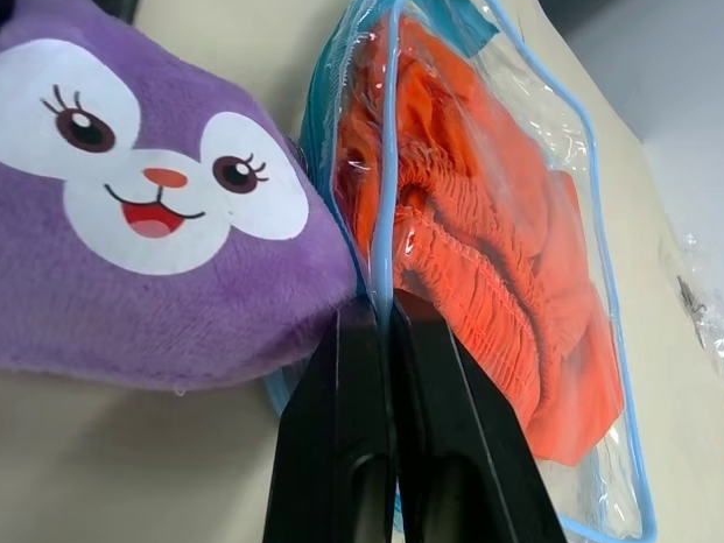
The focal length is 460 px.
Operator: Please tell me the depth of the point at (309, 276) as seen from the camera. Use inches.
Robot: 3.8 inches
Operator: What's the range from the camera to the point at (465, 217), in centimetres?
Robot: 14.1 centimetres
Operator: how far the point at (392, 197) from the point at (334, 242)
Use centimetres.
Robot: 2.1 centimetres
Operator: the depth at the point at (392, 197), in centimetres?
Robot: 11.3 centimetres
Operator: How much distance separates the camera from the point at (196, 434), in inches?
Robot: 3.8 inches
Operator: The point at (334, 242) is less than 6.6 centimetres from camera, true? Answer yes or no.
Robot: No
